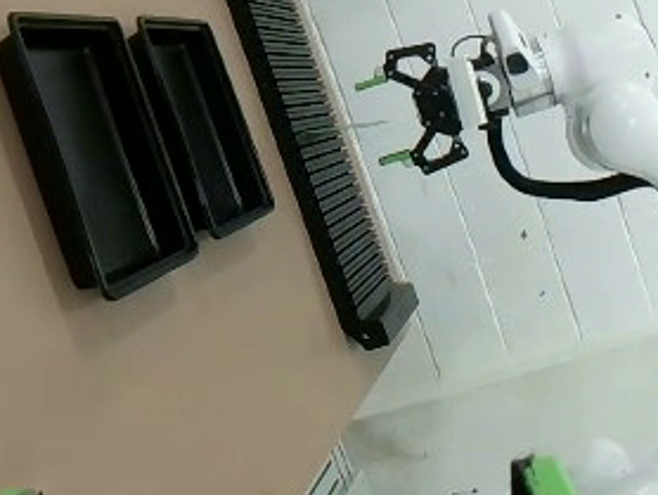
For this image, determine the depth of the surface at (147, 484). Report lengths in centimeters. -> Estimated at 53.1 cm.
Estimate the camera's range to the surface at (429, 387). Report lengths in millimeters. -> It's about 2234 mm away.
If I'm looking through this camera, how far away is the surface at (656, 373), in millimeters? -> That's 2020 mm.
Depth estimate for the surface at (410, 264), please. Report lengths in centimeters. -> Its depth is about 217.5 cm.
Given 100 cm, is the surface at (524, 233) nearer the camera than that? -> no
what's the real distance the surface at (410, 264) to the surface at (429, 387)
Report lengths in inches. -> Around 13.3 in.
